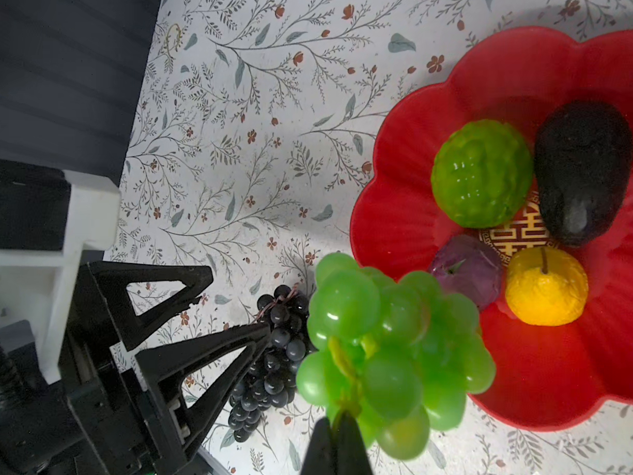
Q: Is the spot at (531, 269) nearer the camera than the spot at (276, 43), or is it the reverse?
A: the spot at (531, 269)
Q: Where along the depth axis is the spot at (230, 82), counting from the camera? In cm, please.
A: 48.3 cm
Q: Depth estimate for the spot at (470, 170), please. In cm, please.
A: 22.9 cm
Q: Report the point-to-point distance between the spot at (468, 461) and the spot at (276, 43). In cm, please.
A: 46.6 cm
